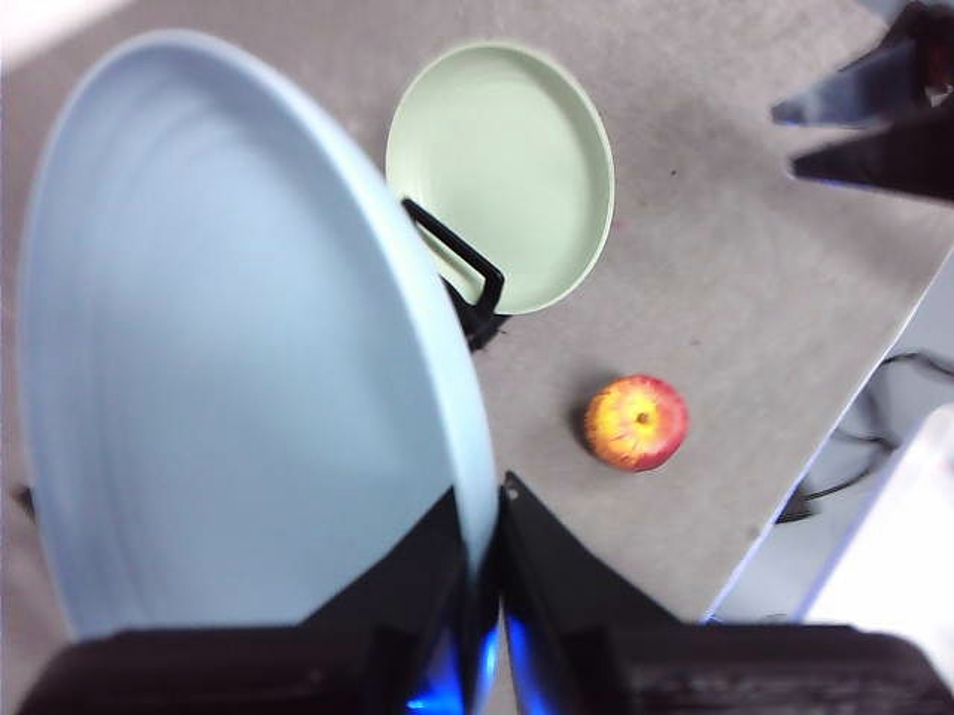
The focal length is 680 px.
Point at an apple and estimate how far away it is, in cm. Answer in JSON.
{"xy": [637, 417], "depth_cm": 48.4}
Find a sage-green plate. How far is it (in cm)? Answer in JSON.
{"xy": [498, 145], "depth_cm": 51.3}
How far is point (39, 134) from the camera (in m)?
0.618
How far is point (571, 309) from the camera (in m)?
0.583
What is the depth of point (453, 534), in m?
0.103
